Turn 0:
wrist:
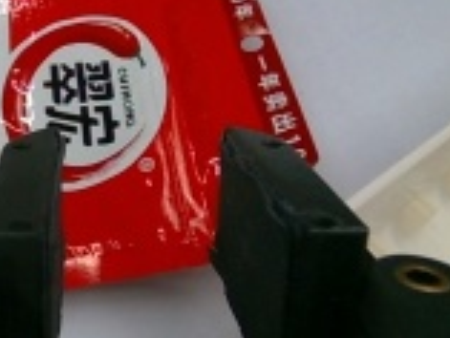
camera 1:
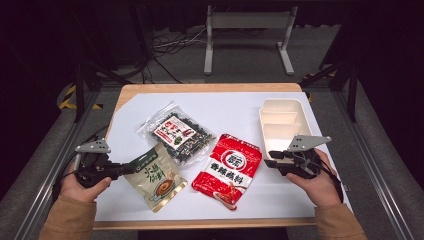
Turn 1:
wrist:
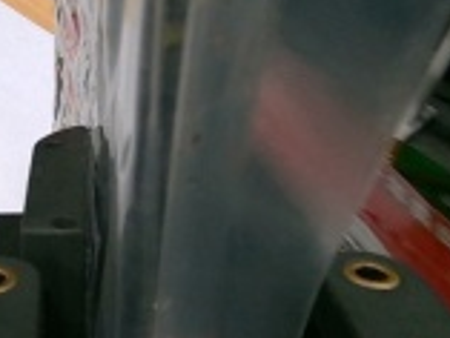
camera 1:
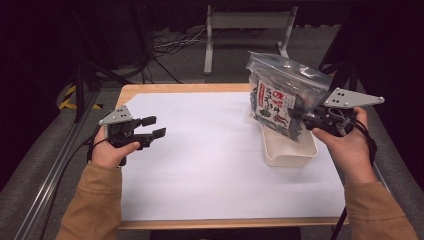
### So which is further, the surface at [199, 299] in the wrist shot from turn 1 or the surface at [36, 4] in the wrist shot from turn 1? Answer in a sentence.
When the surface at [199, 299] in the wrist shot from turn 1 and the surface at [36, 4] in the wrist shot from turn 1 are compared by camera distance, the farther is the surface at [36, 4] in the wrist shot from turn 1.

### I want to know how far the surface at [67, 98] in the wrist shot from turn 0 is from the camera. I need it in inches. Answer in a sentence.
The surface at [67, 98] in the wrist shot from turn 0 is at a depth of 9.1 inches.

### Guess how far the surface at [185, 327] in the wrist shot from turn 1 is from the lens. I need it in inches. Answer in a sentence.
The surface at [185, 327] in the wrist shot from turn 1 lies at roughly 2.7 inches from the camera.

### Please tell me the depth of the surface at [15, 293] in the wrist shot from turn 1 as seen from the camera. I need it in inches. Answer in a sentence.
The camera is separated from the surface at [15, 293] in the wrist shot from turn 1 by 2.7 inches.

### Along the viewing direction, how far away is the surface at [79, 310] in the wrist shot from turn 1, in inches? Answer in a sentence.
The surface at [79, 310] in the wrist shot from turn 1 sits 3.1 inches from the camera.

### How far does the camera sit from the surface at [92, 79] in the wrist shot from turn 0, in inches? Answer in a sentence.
From where the picture was taken, the surface at [92, 79] in the wrist shot from turn 0 is about 9.3 inches away.

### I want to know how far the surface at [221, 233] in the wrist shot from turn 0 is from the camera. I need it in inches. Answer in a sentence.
The estimated depth of the surface at [221, 233] in the wrist shot from turn 0 from the camera is 4.0 inches.

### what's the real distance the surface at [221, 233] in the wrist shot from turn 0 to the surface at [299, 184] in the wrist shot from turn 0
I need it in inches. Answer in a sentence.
The surface at [221, 233] in the wrist shot from turn 0 and the surface at [299, 184] in the wrist shot from turn 0 are 0.8 inches apart.

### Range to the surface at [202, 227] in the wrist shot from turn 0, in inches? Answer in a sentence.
The depth of the surface at [202, 227] in the wrist shot from turn 0 is 7.7 inches.

